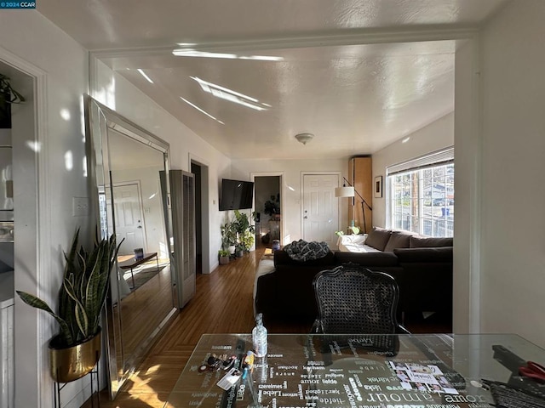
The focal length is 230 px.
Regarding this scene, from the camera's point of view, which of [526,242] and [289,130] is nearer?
[526,242]

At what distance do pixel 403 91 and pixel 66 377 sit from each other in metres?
3.42

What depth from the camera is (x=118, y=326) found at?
1657mm

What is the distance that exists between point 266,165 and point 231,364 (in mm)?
5334

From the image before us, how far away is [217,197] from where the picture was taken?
4840mm

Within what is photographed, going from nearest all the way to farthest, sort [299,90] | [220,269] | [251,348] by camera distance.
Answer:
[251,348], [299,90], [220,269]

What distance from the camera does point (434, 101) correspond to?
2.59 m

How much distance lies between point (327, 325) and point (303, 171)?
489cm

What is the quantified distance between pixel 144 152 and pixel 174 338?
72.3 inches

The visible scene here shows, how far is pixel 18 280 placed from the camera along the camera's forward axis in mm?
1232

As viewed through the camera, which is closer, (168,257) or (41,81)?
(41,81)

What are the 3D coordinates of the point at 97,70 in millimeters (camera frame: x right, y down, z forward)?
(-1246, -955, 1617)

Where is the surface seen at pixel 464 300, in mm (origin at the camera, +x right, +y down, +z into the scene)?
(1302, 655, 1540)

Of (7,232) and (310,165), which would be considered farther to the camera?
(310,165)

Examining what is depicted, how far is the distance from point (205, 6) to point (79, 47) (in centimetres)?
98

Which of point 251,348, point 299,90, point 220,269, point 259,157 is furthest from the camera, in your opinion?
point 259,157

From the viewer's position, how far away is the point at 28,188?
123cm

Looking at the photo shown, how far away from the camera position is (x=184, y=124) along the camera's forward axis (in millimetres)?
3170

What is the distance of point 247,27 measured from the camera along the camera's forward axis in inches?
54.5

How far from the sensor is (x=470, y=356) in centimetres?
108

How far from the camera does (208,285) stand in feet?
12.0

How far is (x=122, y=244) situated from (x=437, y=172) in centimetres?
400

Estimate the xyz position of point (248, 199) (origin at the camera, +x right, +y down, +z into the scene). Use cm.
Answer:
(-62, -12, 582)
